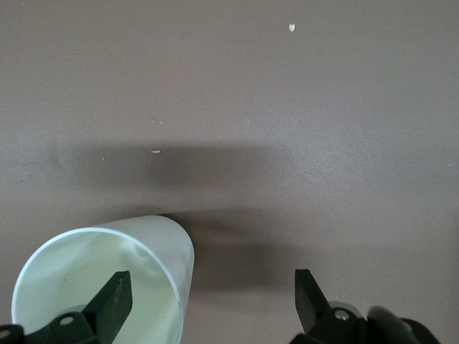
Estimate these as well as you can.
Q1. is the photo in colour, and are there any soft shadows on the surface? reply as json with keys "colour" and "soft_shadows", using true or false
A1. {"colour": true, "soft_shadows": true}

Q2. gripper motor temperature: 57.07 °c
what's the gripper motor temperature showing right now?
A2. the gripper motor temperature is 57.07 °c.

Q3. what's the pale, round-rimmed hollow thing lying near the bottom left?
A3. a white cup

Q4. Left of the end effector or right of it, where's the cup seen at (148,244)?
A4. Going by the photo, left.

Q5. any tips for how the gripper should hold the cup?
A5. grip it gently so it doesn't get crushed

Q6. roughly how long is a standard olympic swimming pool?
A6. 50 metres

